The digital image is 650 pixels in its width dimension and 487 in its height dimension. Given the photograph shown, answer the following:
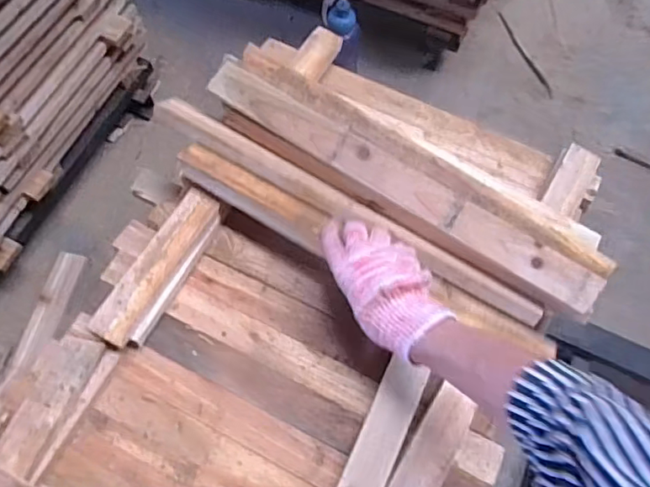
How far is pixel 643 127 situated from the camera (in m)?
1.833

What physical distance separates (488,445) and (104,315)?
1.482 feet

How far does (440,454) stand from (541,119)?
1.455m

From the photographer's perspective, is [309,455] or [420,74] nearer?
[309,455]

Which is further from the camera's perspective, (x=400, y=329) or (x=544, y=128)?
(x=544, y=128)

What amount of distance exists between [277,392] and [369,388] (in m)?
0.106

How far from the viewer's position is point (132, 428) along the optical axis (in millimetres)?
613

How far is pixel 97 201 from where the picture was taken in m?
1.424

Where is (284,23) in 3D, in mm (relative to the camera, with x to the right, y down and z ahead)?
(-124, -676, 1701)

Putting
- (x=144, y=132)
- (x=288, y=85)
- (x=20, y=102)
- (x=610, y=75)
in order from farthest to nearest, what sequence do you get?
(x=610, y=75) → (x=144, y=132) → (x=20, y=102) → (x=288, y=85)

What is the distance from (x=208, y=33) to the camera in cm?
178.2

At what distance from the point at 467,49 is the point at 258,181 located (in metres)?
1.298

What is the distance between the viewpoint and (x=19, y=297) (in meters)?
1.308

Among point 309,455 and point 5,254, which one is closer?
point 309,455

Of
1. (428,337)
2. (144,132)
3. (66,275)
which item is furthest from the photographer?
(144,132)

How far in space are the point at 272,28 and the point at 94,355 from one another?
1.364 metres

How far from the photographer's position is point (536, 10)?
1956mm

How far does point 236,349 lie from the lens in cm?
65.4

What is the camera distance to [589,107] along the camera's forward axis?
1.808 m

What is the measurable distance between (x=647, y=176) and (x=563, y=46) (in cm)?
52.9

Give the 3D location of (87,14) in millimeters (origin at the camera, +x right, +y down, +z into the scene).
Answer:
(-501, -482, 1159)

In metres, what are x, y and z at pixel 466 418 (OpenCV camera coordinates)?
(0.152, 0.189, 0.598)

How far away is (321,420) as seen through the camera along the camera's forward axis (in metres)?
0.623
